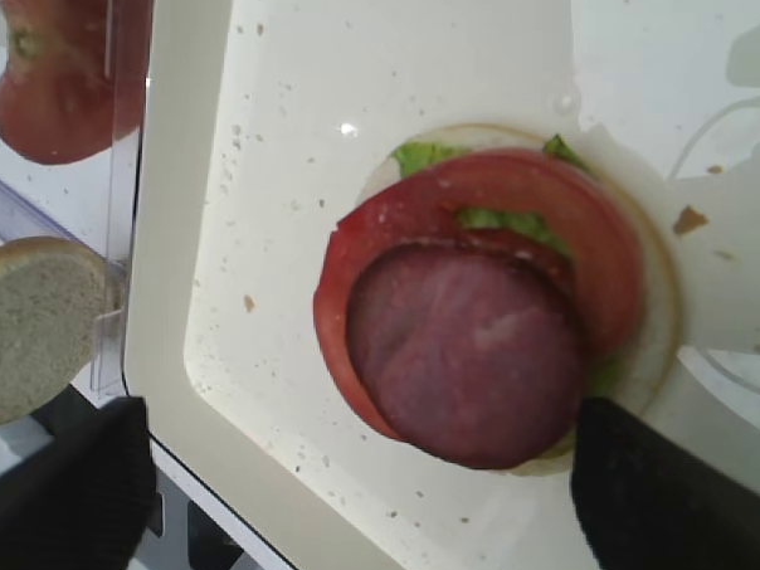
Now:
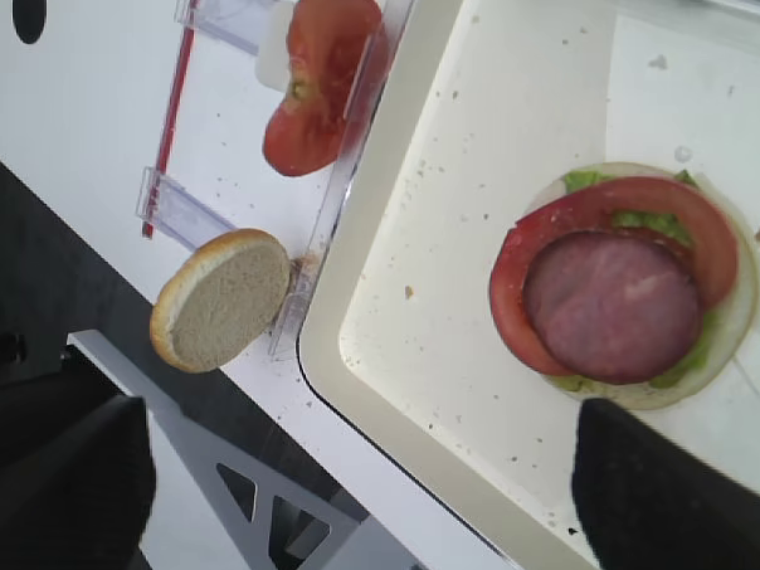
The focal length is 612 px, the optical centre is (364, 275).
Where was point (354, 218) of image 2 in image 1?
[159, 213]
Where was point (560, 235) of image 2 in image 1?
[389, 247]
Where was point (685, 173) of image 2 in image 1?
[558, 140]
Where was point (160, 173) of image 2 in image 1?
out of view
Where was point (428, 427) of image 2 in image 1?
[295, 469]
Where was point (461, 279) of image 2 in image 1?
[304, 288]
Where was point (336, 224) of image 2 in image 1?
[134, 225]
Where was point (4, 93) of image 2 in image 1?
out of view
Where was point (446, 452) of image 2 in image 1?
[317, 501]
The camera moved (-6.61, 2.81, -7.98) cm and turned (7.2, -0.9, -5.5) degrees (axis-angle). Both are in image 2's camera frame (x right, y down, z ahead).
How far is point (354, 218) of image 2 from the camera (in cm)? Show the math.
Match in image 1: (159, 213)
Lens distortion: small
Without the rotation = (159, 213) rotated by (-7.2, 0.9, 5.5) degrees = (174, 271)
Parallax in x = 174 − 354 = -180 px
Pixels from centre = 174 − 364 = -190 px
Depth = (focal length × move right − pixels from centre × move ahead) / parallax = (612 × (-6.61) − (-190) × (-7.98)) / (-180) = (-4045.32 − 1516.2) / (-180) = -5561.52 / (-180) = 30.9 cm
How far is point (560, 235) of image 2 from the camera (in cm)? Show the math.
Match in image 1: (389, 247)
Lens distortion: small
Without the rotation = (389, 247) rotated by (-7.2, 0.9, 5.5) degrees = (398, 327)
Parallax in x = 398 − 560 = -162 px
Pixels from centre = 398 − 364 = 34 px
Depth = (focal length × move right − pixels from centre × move ahead) / parallax = (612 × (-6.61) − 34 × (-7.98)) / (-162) = (-4045.32 − (-271.32)) / (-162) = -3774 / (-162) = 23.3 cm
